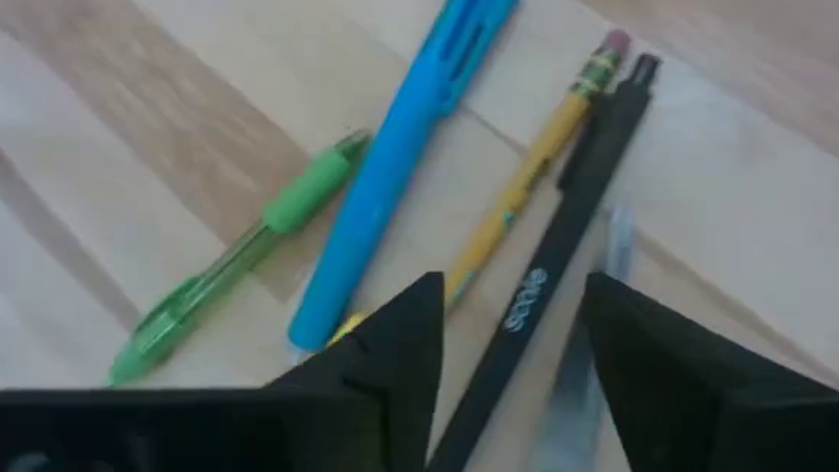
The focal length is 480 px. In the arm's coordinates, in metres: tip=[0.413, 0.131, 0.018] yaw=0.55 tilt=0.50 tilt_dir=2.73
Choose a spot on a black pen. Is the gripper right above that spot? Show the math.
Black pen: pixel (540, 268)
Where the gripper would land: (535, 279)
Gap right in the image ≈ 0.002 m
Gap up in the image ≈ 0.003 m
Image right, in the arm's axes = (cos(yaw), sin(yaw)) = (cos(0.55), sin(0.55)) = (0.853, 0.523)
Image up, in the arm's axes = (-sin(yaw), cos(yaw)) = (-0.523, 0.853)
Move = gap right × image right + gap up × image up = 0.002 × (0.853, 0.523) + 0.003 × (-0.523, 0.853) = (0.000, 0.004) m
Target = tip + move = (0.413, 0.131) + (0.000, 0.004) = (0.413, 0.135) m
Length of the move = √(0.000² + 0.004²) = 0.004 m
Lined up (within 0.02 m)? 0.004 < 0.02, so yes
